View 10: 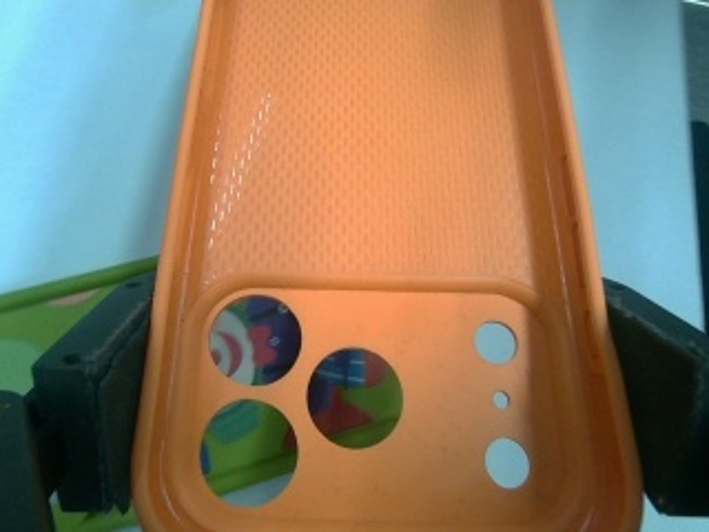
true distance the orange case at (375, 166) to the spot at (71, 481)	7.0 centimeters
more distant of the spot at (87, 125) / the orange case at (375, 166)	the spot at (87, 125)
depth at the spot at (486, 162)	9.4 centimeters
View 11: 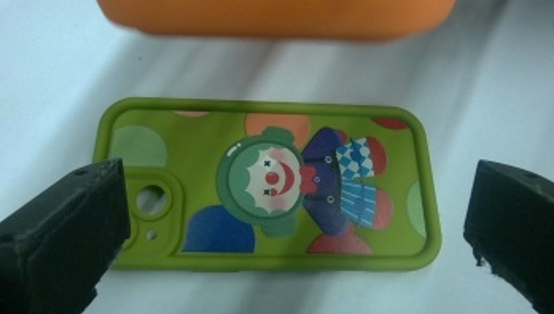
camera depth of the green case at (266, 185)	15.1 centimeters
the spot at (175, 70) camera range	17.7 centimeters
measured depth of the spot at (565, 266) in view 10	8.4 centimeters
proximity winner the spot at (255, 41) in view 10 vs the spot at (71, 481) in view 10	the spot at (71, 481) in view 10
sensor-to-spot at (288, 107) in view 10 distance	9.6 centimeters
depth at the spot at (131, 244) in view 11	13.7 centimeters
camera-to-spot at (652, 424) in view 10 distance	6.9 centimeters
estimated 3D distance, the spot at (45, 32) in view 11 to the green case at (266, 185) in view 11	14.6 centimeters
